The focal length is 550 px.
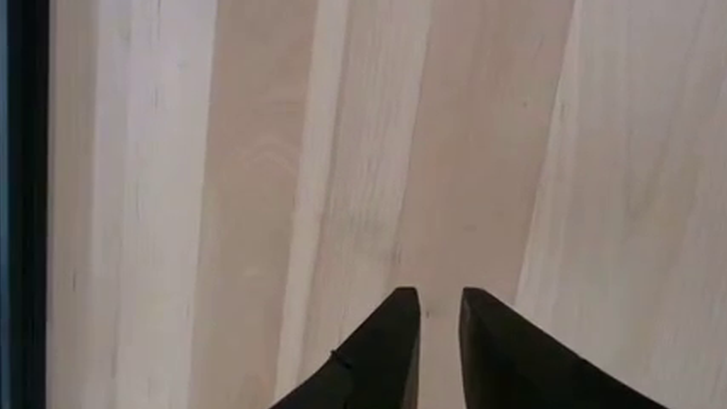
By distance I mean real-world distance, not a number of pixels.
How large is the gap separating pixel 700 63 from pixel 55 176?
29.1cm

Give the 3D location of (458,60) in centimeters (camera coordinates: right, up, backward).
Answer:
(3.4, 5.1, -19.6)

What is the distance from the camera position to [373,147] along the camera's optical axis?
0.213m

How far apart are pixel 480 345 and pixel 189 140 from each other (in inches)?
7.79

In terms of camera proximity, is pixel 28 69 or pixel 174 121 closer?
pixel 174 121

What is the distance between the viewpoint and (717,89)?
163mm

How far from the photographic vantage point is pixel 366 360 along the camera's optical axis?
7.4 cm

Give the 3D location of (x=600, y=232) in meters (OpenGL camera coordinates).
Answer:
(0.080, -0.010, -0.182)

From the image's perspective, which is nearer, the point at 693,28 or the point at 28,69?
the point at 693,28

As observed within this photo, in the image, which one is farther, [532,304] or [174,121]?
[174,121]

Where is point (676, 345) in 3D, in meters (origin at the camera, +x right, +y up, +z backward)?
(0.103, -0.046, -0.175)

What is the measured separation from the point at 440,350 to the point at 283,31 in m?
0.140

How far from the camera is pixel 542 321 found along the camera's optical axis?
0.193 m

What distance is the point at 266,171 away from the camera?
23.5cm

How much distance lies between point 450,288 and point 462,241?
1.9 cm

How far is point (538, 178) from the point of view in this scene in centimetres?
18.8

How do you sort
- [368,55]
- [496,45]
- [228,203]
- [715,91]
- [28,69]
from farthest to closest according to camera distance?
[28,69]
[228,203]
[368,55]
[496,45]
[715,91]

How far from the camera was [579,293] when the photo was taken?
186 mm

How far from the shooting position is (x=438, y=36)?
0.198 m

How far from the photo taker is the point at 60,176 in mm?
288

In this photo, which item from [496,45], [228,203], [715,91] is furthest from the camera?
[228,203]

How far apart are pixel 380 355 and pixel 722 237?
143 mm

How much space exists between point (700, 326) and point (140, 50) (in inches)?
9.90
